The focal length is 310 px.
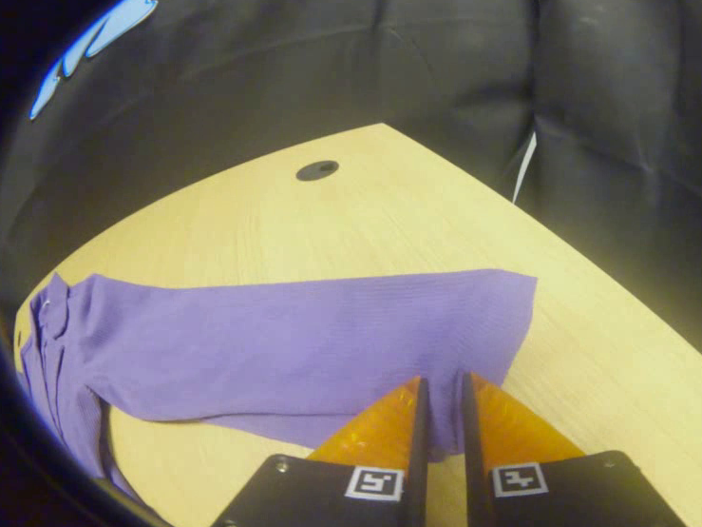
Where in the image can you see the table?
[615,359]

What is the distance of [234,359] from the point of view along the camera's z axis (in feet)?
0.645

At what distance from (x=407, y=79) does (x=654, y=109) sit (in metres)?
0.404

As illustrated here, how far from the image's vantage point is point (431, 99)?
0.471 m

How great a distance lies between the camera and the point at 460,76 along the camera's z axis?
436 mm

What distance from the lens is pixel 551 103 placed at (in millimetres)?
381

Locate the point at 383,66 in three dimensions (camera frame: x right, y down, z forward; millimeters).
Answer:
(24, -369, 412)

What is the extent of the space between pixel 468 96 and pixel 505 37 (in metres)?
0.164

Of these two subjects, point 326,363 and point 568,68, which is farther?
point 568,68

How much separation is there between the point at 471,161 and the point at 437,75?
232 mm

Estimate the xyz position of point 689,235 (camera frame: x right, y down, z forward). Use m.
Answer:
(0.474, -0.048, 0.232)

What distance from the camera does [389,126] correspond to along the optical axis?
51.0 cm

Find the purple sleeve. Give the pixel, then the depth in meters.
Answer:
(291, 349), 0.191 meters

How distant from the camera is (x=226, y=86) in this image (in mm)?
381

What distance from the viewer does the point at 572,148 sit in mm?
385

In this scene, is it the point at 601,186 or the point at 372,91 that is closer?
the point at 601,186

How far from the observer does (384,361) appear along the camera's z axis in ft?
0.559

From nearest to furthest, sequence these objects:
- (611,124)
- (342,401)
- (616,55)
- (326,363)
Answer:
(342,401) < (326,363) < (616,55) < (611,124)

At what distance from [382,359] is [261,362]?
8.1 cm
